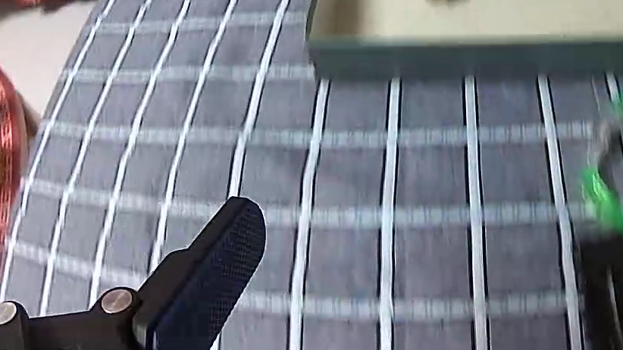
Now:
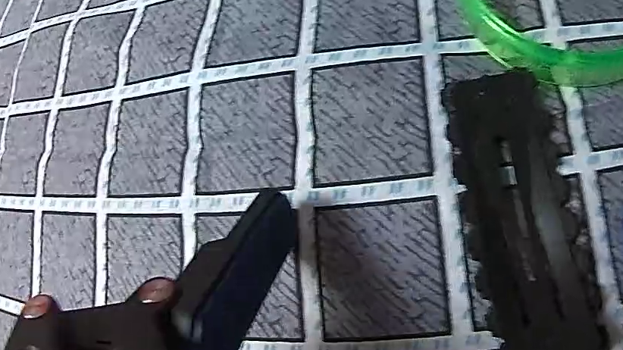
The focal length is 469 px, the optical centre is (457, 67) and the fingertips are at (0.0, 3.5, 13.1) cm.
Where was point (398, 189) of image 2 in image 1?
[542, 303]
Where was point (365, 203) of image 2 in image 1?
[521, 312]
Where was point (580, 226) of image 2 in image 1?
out of view
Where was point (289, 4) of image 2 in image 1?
[457, 164]
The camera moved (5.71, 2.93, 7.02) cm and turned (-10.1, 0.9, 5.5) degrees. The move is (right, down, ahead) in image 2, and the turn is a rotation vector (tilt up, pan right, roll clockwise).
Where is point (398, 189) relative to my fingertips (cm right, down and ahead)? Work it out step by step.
Match in image 1: (542, 303)
Lens distortion: too large to triangulate
Depth ≈ 12.4 cm
Right of the camera = (x - centre x) · depth / focal length = (398 - 457) · 12.4 / 469 = -1.6 cm
Down from the camera = (y - centre y) · depth / focal length = (189 - 67) · 12.4 / 469 = 3.2 cm
From the fingertips = (right, down, depth) - fingertips = (-1.6, 3.2, 12.4) - (0.0, 3.5, 13.1) = (-1.6, -0.3, -0.7) cm
Would the fingertips close on that exact spot? yes
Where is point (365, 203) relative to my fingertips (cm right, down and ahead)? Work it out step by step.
Match in image 1: (521, 312)
Lens distortion: too large to triangulate
Depth ≈ 12.2 cm
Right of the camera ≈ -2.5 cm
Down from the camera ≈ 3.7 cm
From the fingertips = (right, down, depth) - fingertips = (-2.5, 3.7, 12.2) - (0.0, 3.5, 13.1) = (-2.5, 0.2, -0.9) cm
Would the fingertips close on that exact spot? maybe
